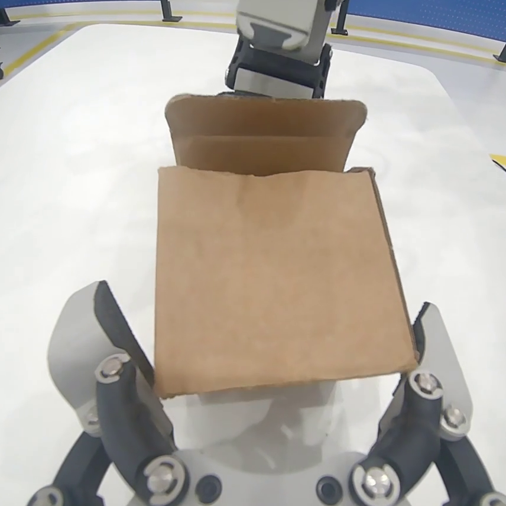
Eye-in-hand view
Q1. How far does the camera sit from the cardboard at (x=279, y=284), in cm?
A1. approx. 10.0 centimeters

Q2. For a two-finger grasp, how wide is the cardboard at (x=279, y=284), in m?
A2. approx. 0.089 meters

